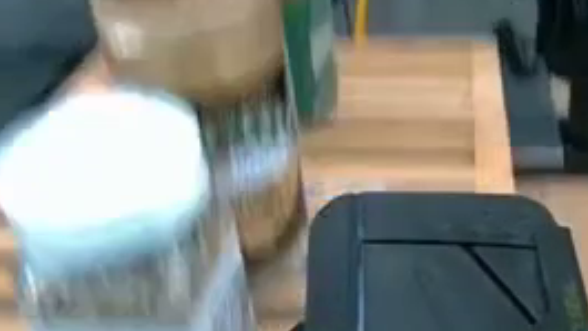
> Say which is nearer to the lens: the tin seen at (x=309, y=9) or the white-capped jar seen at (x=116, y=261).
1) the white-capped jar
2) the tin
1) the white-capped jar
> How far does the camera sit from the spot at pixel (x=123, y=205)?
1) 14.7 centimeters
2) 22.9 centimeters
1) 14.7 centimeters
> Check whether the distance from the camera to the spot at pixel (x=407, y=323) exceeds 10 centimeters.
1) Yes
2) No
2) No
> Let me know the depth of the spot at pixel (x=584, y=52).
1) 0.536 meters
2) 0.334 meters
1) 0.536 meters
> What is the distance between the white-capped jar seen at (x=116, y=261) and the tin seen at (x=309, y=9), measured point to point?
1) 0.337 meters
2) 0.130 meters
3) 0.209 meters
3) 0.209 meters
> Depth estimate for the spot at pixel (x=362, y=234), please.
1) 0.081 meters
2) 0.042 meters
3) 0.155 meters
1) 0.081 meters
